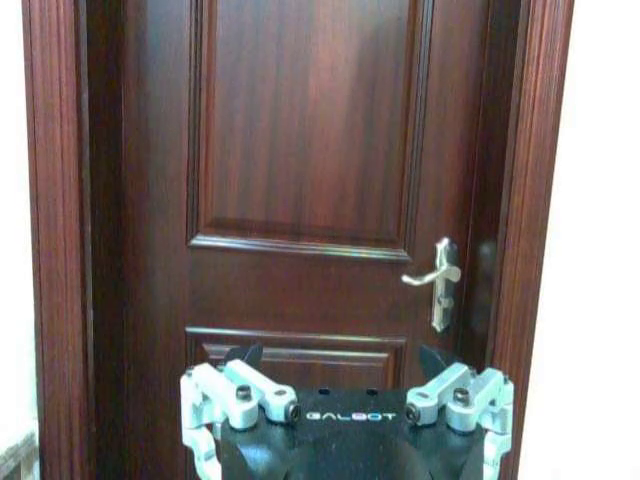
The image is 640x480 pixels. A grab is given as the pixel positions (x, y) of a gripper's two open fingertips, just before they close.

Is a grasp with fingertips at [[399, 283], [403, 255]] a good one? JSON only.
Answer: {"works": false, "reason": "off_balance"}

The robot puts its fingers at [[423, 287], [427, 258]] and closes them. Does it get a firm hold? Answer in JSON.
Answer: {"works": true}

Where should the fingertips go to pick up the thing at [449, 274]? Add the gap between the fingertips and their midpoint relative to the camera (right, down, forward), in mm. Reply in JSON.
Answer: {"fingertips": [[425, 286], [429, 257]], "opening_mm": 43, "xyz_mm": [202, 42, 629]}

